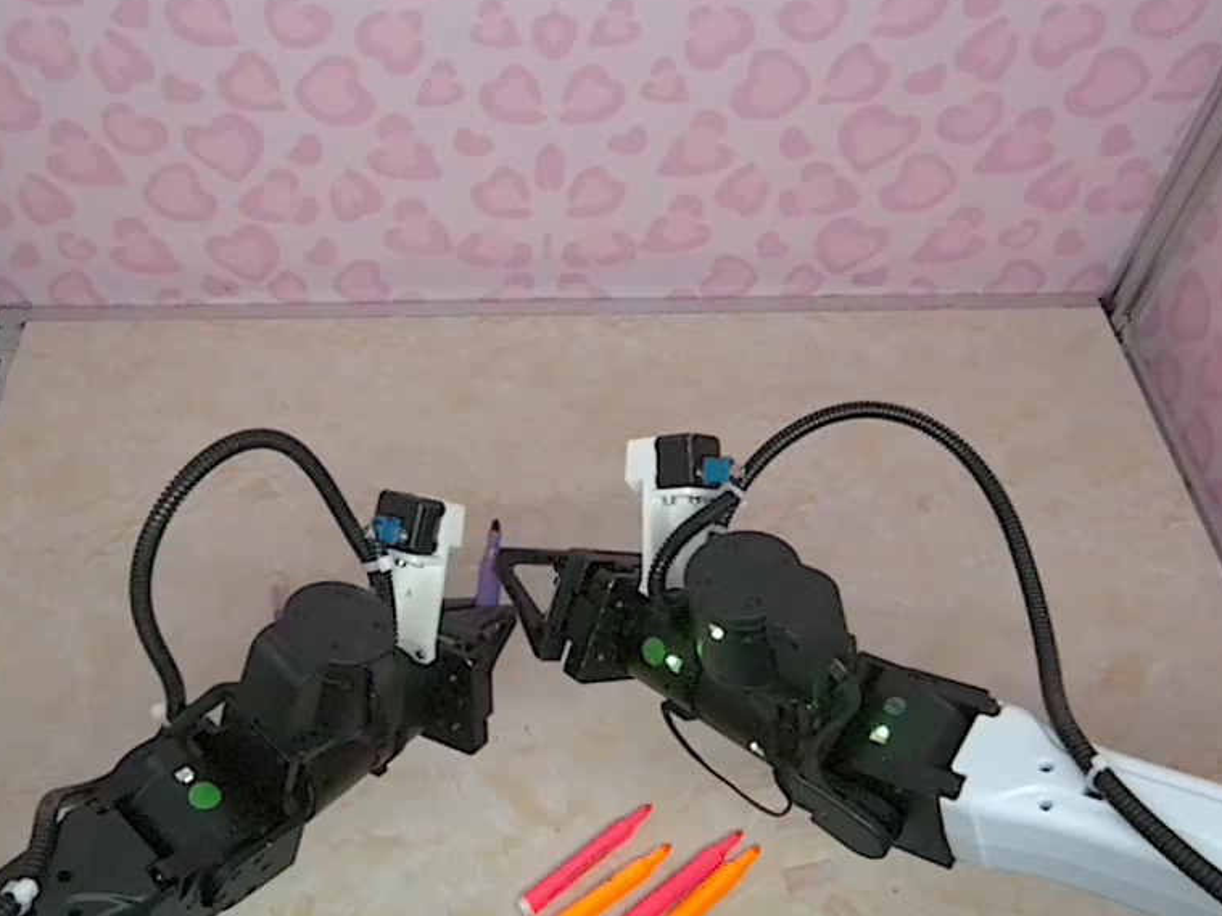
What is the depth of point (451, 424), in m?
1.143
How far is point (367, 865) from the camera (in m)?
0.879
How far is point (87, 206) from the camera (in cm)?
117.0
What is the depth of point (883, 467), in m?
1.104
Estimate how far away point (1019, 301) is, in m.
1.259
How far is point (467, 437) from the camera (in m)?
1.138
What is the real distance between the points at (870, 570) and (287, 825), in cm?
62.8
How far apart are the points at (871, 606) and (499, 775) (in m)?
0.348
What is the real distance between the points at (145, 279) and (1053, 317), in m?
0.933
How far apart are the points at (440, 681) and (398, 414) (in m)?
0.506
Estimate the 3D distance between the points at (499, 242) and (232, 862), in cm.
76.8
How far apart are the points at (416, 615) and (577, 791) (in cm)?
31.3
